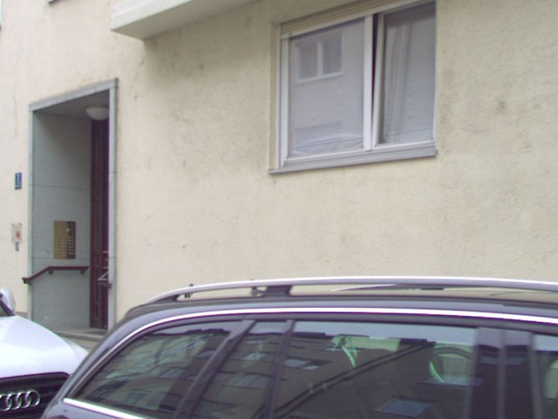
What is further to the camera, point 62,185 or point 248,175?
point 62,185

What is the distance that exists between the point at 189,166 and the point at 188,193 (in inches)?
11.8

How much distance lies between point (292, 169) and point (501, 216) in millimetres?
2157

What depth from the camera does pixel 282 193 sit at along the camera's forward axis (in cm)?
676

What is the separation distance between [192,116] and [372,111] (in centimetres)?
235

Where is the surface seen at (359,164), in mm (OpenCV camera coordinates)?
(739, -397, 6203)

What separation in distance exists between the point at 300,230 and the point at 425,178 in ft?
4.67

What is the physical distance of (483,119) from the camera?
551 cm

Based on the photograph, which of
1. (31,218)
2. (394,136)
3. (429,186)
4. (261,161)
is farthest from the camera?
(31,218)

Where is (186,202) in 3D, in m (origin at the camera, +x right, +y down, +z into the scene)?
(-1.10, -0.08, 7.69)

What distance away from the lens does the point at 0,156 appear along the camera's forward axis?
10.5 meters

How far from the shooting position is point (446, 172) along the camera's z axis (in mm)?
5669

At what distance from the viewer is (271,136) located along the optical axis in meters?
6.93

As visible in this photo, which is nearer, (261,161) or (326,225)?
(326,225)

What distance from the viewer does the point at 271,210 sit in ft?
22.5

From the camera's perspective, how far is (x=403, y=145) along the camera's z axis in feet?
20.2

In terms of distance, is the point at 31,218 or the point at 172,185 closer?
the point at 172,185

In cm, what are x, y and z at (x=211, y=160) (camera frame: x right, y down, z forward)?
(-77, -54, 748)

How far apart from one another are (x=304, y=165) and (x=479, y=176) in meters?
1.89

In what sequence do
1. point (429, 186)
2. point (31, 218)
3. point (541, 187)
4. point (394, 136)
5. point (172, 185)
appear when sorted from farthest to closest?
point (31, 218) > point (172, 185) > point (394, 136) > point (429, 186) > point (541, 187)

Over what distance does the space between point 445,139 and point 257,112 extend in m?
2.18

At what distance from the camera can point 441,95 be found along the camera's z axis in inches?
228

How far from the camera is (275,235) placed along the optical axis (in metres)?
6.80
